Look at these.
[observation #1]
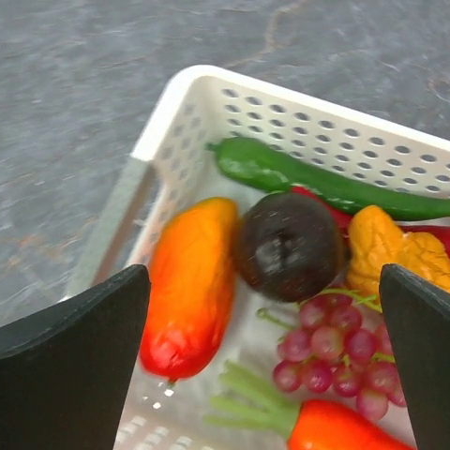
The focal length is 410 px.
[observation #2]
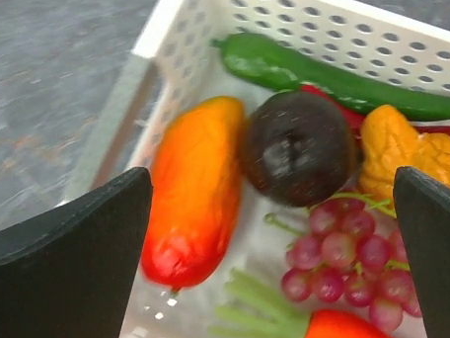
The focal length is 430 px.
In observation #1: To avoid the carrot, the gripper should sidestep left.
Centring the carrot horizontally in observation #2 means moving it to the left.
